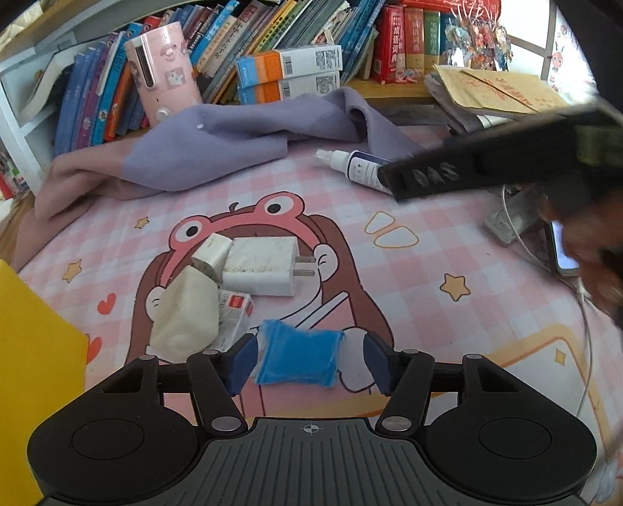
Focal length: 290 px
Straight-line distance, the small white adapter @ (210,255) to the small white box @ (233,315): 5.4 cm.
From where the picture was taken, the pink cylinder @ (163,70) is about 27.0 cm away.
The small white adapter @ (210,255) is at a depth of 21.6 cm.
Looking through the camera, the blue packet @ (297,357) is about 18.2 cm away.
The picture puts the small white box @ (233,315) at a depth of 19.5 cm.
